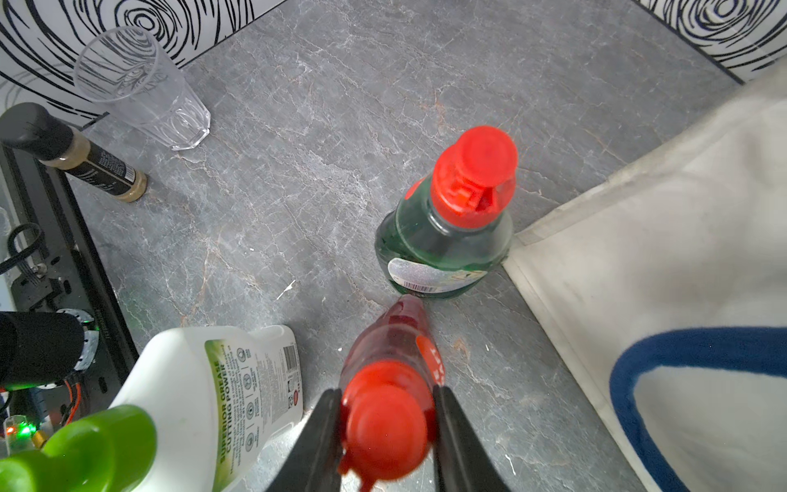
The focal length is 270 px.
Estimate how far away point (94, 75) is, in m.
0.273
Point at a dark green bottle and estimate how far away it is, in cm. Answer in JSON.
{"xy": [444, 238], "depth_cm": 12.1}
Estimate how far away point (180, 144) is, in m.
0.329
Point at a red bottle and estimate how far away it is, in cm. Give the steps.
Position in the image: (392, 371)
Endpoints: (342, 392), (431, 393)
Span in pixels = √((431 - 342)² + (393 - 392)²) = 89 px
Actual span ≈ 2.7 cm
Depth = focal length × actual span / span in pixels = 270 × 2.7 / 89 = 8.2 cm
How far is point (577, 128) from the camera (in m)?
0.314
